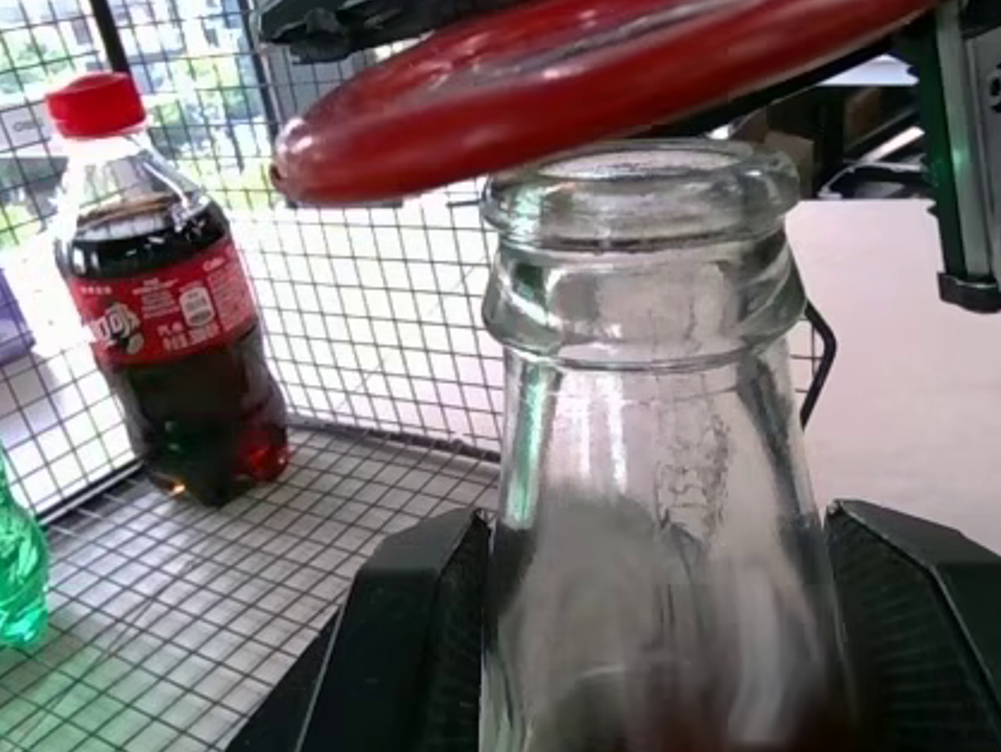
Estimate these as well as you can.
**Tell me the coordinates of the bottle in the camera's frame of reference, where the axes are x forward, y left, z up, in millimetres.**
[311, 139, 69]

